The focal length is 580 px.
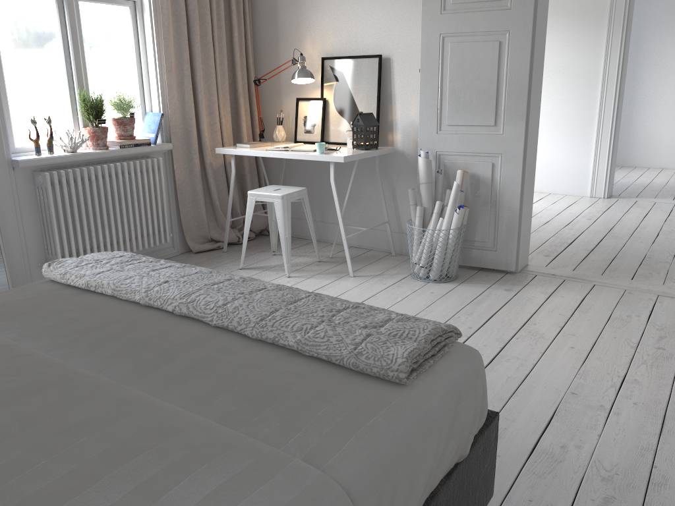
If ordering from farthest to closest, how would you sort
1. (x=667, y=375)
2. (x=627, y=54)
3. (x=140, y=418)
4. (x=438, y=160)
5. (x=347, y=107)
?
(x=627, y=54) > (x=347, y=107) > (x=438, y=160) > (x=667, y=375) > (x=140, y=418)

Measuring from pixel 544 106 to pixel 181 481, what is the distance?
6277mm

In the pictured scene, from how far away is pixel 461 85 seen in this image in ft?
11.9

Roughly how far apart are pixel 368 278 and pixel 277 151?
104cm

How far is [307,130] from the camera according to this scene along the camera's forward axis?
14.3 ft

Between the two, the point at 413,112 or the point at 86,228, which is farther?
the point at 413,112

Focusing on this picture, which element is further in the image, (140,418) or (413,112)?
(413,112)

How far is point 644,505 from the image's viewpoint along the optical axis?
1.71 metres

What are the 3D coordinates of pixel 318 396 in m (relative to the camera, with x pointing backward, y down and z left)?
(-1.26, 0.32, 0.04)

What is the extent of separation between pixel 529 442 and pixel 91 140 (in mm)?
3035

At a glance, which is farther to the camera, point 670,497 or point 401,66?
point 401,66

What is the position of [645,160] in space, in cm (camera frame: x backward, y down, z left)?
(-841, -130, -443)

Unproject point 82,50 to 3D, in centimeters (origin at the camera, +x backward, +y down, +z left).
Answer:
(-362, -124, 158)

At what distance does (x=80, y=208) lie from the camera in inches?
139

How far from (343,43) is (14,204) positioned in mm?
2374

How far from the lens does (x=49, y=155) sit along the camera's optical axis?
3.43 meters

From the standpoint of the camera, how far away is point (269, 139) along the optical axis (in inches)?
186

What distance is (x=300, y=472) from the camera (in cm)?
101

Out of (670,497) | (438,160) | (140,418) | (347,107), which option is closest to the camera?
(140,418)

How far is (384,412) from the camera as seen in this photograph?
1222 millimetres

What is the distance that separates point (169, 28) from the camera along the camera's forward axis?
12.7 feet

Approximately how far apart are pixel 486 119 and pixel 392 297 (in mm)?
1251

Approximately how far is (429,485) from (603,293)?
2620 mm
